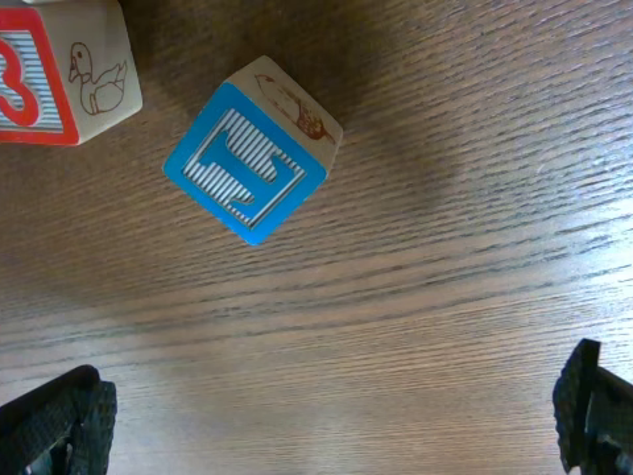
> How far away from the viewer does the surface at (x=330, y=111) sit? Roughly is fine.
12 cm from the camera.
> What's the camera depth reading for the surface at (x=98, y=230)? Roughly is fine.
It's about 16 cm away.
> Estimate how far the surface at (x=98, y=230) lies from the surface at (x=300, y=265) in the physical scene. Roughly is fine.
It comes to 8 cm.
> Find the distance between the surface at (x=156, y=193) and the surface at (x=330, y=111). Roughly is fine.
Around 7 cm.
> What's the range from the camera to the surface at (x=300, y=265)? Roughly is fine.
It's 15 cm away.
